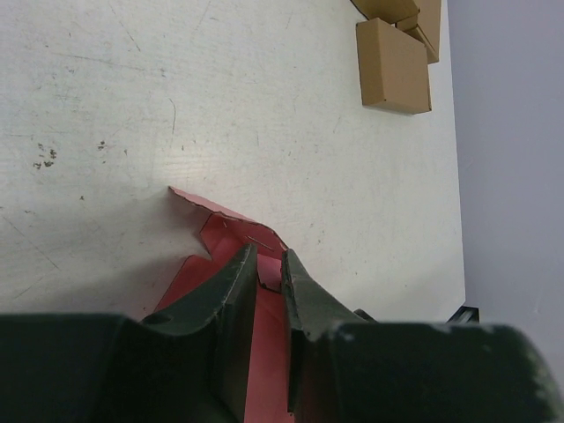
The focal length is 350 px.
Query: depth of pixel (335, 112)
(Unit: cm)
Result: It's about 32.9 centimetres away.
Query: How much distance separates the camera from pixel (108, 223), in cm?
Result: Roughly 17.5 centimetres.
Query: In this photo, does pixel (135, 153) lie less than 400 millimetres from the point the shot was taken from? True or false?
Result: True.
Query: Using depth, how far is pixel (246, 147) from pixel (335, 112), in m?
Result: Roughly 0.124 metres.
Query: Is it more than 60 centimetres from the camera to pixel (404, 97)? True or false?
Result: False.
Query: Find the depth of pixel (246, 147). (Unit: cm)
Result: Close to 24.5 centimetres.
